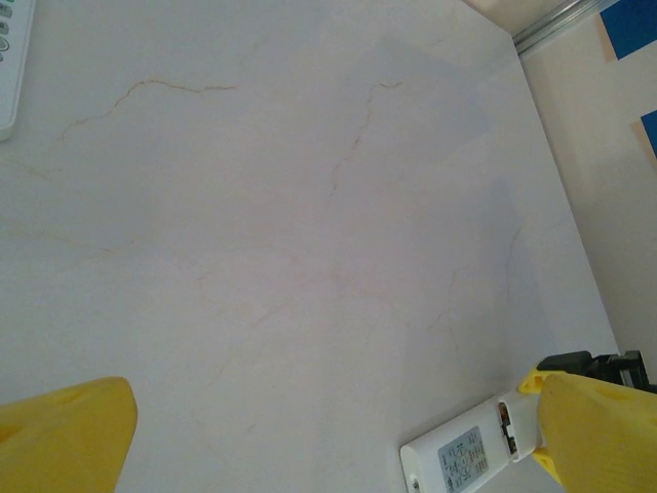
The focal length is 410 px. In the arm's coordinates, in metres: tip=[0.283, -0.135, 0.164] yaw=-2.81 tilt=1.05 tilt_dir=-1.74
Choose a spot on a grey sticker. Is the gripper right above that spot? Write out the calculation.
Grey sticker: at (462, 457)
Spot straight below the gripper: (144, 412)
Error right in the image ≈ 0.239 m
Error up in the image ≈ -0.030 m
Image right, in the arm's axes = (cos(yaw), sin(yaw)) = (cos(-2.81), sin(-2.81)) = (-0.946, -0.326)
Image up, in the arm's axes = (-sin(yaw), cos(yaw)) = (0.326, -0.946)
Move = error right × image right + error up × image up = 0.239 × (-0.946, -0.326) + (-0.030) × (0.326, -0.946) = (-0.236, -0.050) m
Target = tip + move = (0.283, -0.135) + (-0.236, -0.050) = (0.047, -0.185) m
Length of the move = √((-0.236)² + (-0.050)²) = 0.241 m
Lined up (within 0.02 m)? 0.241 ≥ 0.02, so no
